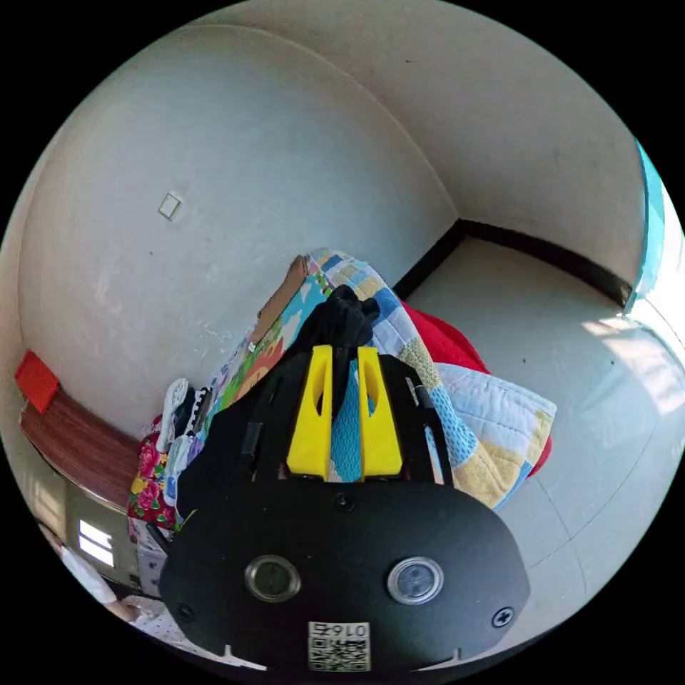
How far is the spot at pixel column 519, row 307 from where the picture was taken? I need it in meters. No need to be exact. 0.79
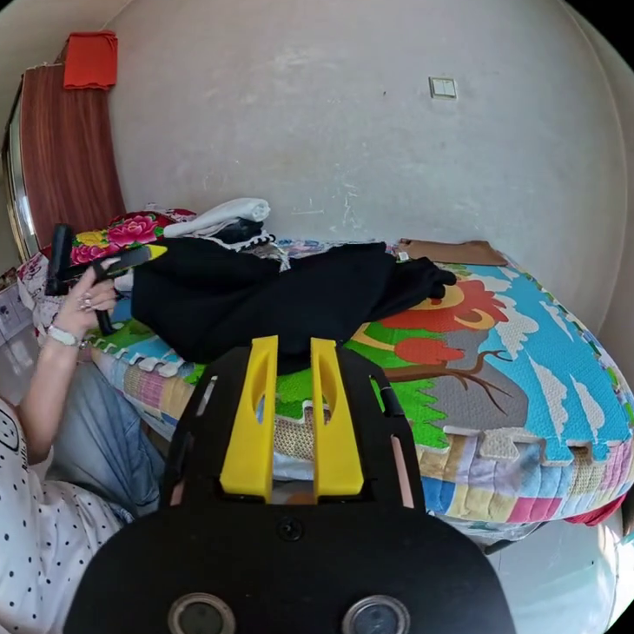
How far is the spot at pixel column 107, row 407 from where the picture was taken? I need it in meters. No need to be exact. 0.50
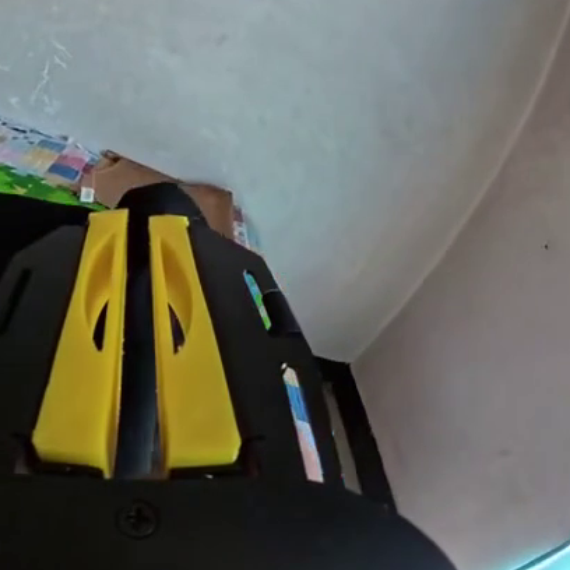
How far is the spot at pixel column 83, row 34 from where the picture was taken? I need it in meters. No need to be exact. 0.92
